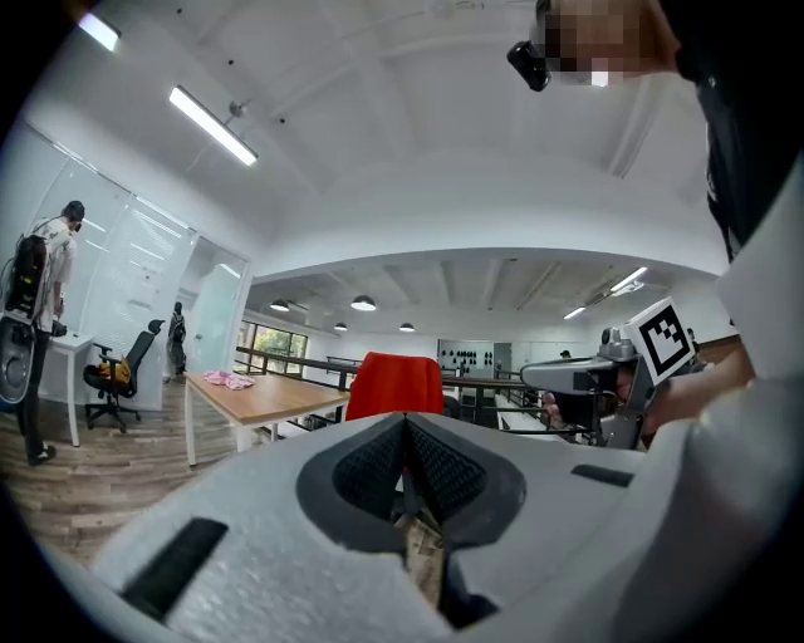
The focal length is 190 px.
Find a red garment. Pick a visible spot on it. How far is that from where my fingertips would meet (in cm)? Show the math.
Where the fingertips would meet: at (415, 406), depth ≈ 11.0 cm
Red garment: at (395, 384), depth ≈ 68.2 cm
Forward = object depth - fingertip depth = 68.2 - 11.0 = 57.2 cm
Right of the fingertips ≈ -3.4 cm
Down from the fingertips ≈ 19.0 cm
Total distance = √(forward² + right² + down²) = √(57.2² + (-3.4)² + 19.0²) = 60.4 cm
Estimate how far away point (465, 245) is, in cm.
174.6
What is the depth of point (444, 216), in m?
1.92
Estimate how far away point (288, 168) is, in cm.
222.9
